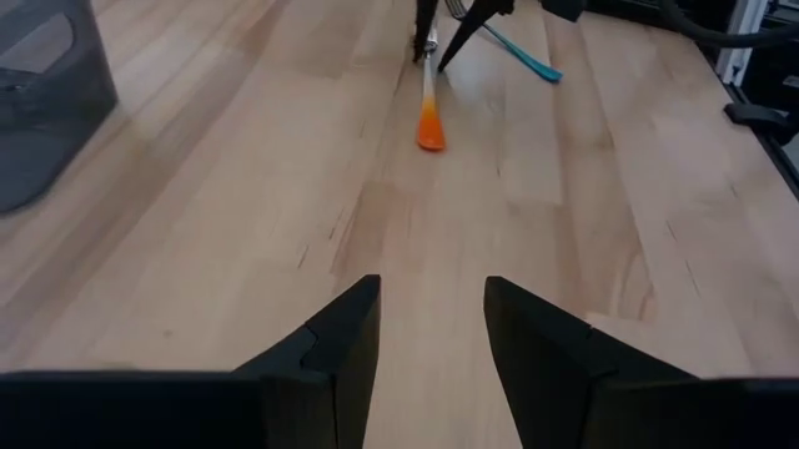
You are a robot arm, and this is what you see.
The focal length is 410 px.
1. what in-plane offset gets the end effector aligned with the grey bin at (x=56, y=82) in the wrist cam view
Needs 7.7 inches to the left and 2.2 inches up to point at the grey bin.
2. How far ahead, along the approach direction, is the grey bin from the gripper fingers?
About 5.1 inches.
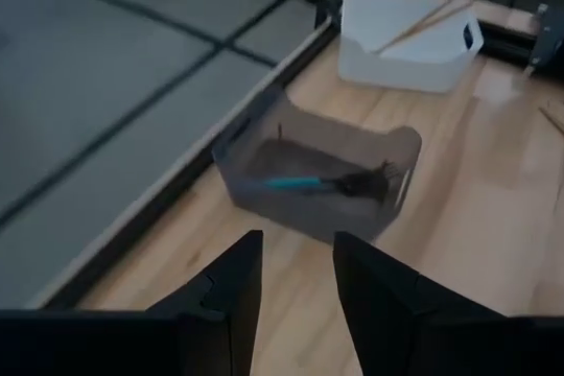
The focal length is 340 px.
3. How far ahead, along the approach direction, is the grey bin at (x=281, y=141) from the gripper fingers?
About 14.1 inches.
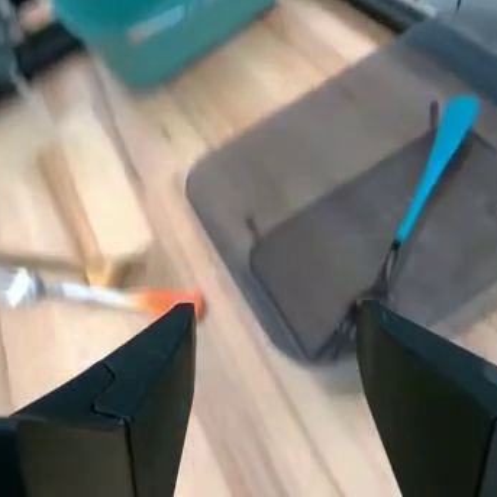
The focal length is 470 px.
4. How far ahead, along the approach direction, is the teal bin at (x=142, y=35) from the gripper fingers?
About 13.3 inches.
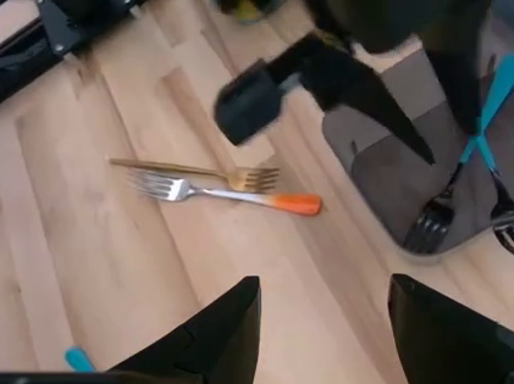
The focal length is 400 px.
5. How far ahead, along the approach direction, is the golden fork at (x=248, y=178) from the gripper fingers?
About 11.4 inches.
